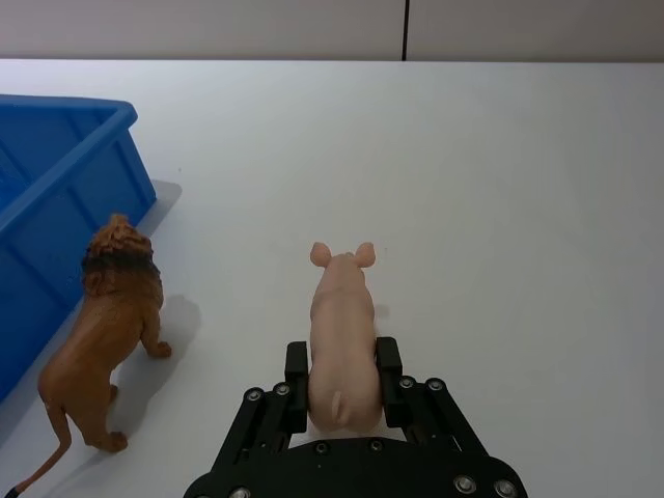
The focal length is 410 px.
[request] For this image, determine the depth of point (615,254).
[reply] Approximately 0.245m.
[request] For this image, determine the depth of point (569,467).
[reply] Approximately 0.168m.
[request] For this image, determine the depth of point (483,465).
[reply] Approximately 0.105m.
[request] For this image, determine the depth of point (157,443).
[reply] Approximately 0.185m.
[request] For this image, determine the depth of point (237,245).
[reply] Approximately 0.272m.
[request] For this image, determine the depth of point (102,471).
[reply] Approximately 0.178m.
